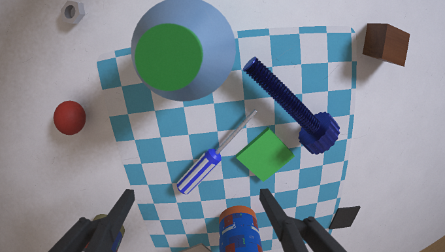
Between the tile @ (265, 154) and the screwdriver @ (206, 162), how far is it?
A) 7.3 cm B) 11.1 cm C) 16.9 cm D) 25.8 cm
A)
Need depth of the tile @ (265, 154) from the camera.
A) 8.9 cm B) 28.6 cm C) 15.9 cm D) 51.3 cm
B)
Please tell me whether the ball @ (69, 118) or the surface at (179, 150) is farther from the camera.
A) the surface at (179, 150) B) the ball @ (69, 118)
A)
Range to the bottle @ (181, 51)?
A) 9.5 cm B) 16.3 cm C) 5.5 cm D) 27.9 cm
A)
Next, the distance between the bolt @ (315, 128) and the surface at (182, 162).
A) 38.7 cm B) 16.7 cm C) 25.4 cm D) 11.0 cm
B)
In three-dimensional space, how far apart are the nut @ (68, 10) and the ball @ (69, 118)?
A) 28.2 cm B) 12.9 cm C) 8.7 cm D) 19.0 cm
B)
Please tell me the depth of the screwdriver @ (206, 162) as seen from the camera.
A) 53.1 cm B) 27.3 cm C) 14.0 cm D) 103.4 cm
B)
